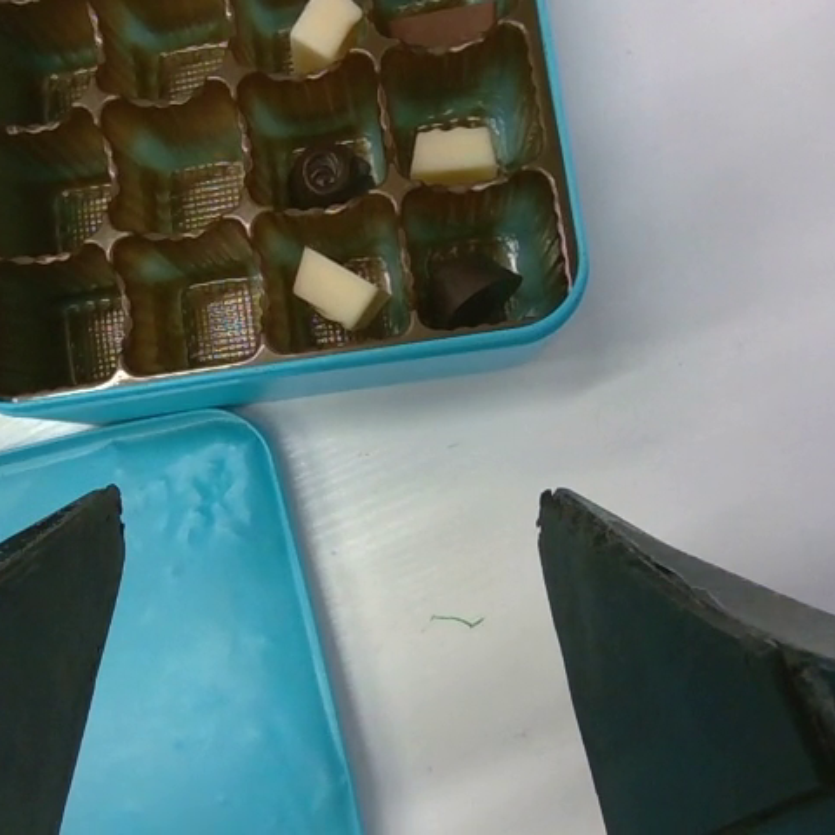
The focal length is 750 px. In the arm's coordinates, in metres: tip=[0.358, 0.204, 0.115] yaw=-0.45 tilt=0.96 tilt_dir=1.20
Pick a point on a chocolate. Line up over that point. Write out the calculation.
Chocolate: pixel (475, 286)
Going straight down, the gripper lands at: (364, 492)
Error right in the image ≈ 0.035 m
Error up in the image ≈ 0.061 m
Image right, in the arm's axes = (cos(yaw), sin(yaw)) = (cos(-0.45), sin(-0.45)) = (0.900, -0.435)
Image up, in the arm's axes = (-sin(yaw), cos(yaw)) = (0.435, 0.900)
Move = error right * image right + error up * image up = 0.035 * (0.900, -0.435) + 0.061 * (0.435, 0.900) = (0.058, 0.040) m
Target = tip + move = (0.358, 0.204) + (0.058, 0.040) = (0.416, 0.244) m
Length of the move = sqrt(0.058^2 + 0.040^2) = 0.070 m
Lined up already (within 0.02 m)? 0.070 >= 0.02, so no
